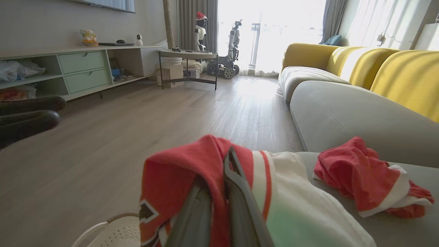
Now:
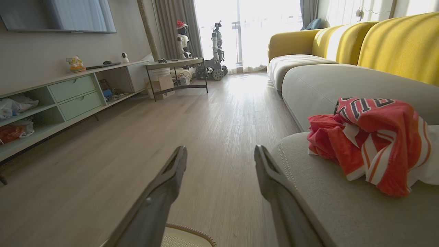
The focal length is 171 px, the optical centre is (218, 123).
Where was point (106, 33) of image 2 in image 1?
[125, 11]
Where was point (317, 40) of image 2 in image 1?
[333, 57]
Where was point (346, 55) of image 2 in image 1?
[360, 78]
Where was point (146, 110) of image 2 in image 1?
[151, 96]
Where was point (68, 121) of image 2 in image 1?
[72, 94]
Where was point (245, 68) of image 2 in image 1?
[256, 71]
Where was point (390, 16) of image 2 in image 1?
[411, 47]
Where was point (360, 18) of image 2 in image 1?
[381, 42]
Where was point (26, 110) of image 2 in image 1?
[31, 76]
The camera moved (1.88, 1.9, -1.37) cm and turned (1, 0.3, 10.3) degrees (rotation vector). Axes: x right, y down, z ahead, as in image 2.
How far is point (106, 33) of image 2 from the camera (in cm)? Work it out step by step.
Same point in image 1: (125, 11)
Lens distortion: small
Without the rotation = (125, 11) rotated by (-1, -0.3, -10.3) degrees = (107, 33)
Parallax in x = 107 - 106 = 1 px, too small to triangulate
Depth ≈ 220.8 cm
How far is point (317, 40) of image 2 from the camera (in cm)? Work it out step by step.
Same point in image 1: (333, 57)
Lens distortion: small
Without the rotation = (333, 57) rotated by (-1, -0.3, -10.3) degrees = (318, 41)
Parallax in x = 318 - 317 = 1 px, too small to triangulate
Depth ≈ 229.6 cm
